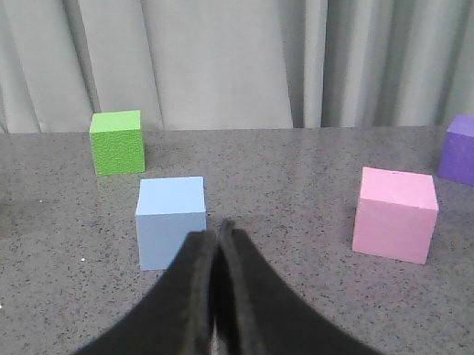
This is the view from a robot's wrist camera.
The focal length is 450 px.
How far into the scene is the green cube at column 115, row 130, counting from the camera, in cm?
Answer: 53.6 cm
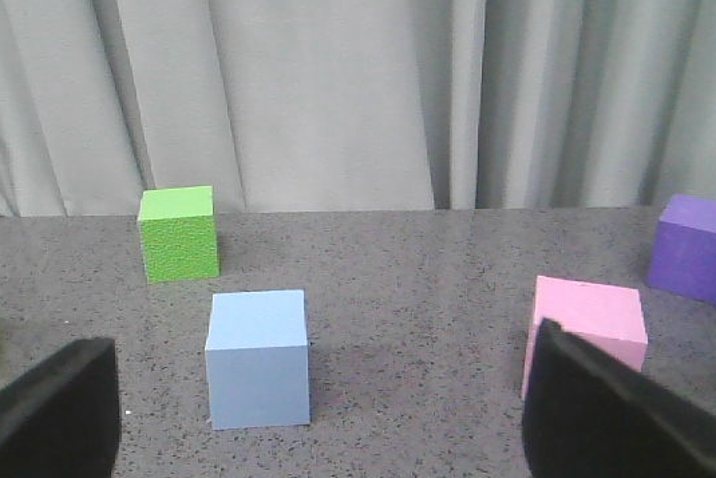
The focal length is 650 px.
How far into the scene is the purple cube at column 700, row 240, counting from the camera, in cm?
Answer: 49.9 cm
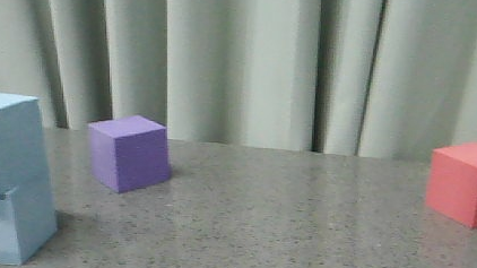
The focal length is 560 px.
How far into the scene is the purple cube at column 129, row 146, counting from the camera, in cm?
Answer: 55.9 cm
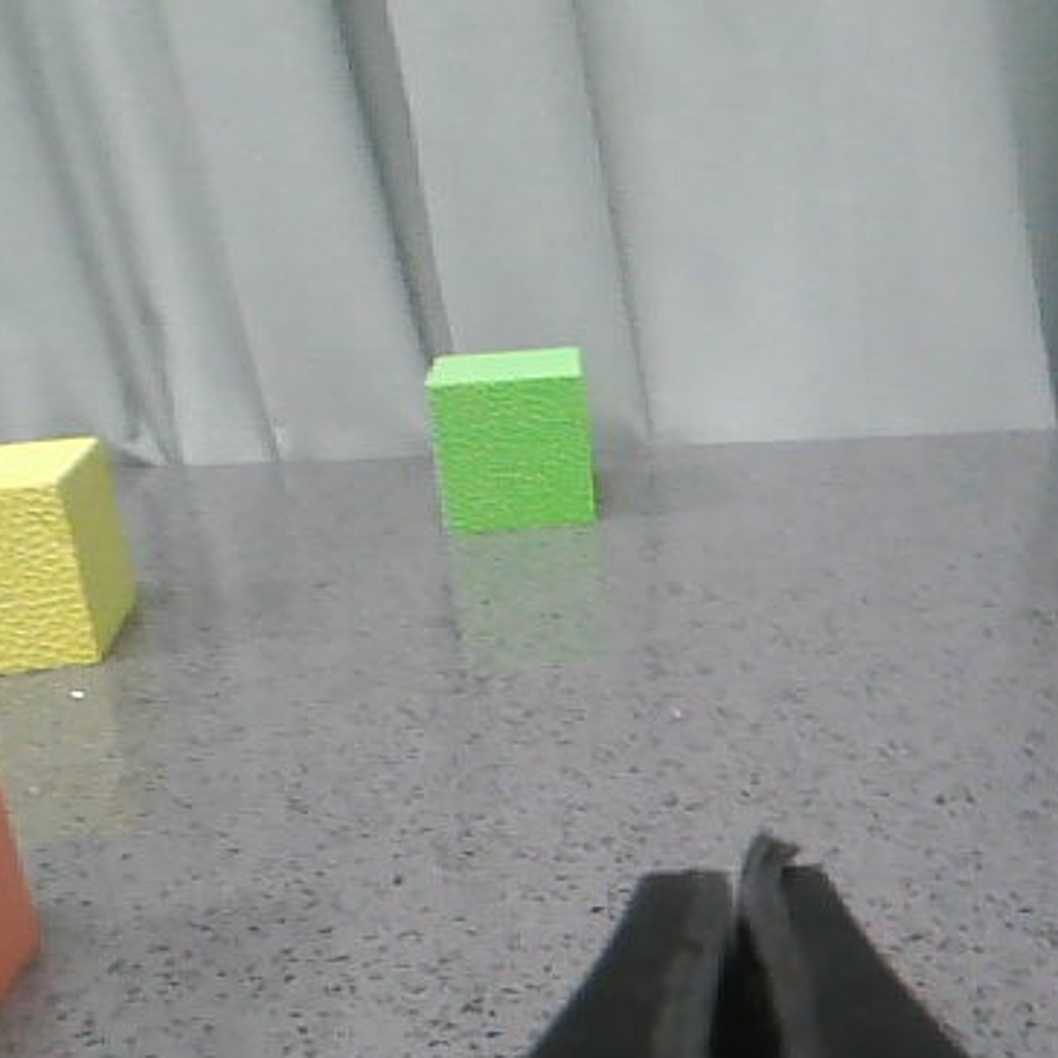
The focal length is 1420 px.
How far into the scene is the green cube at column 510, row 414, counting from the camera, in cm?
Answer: 55.5 cm
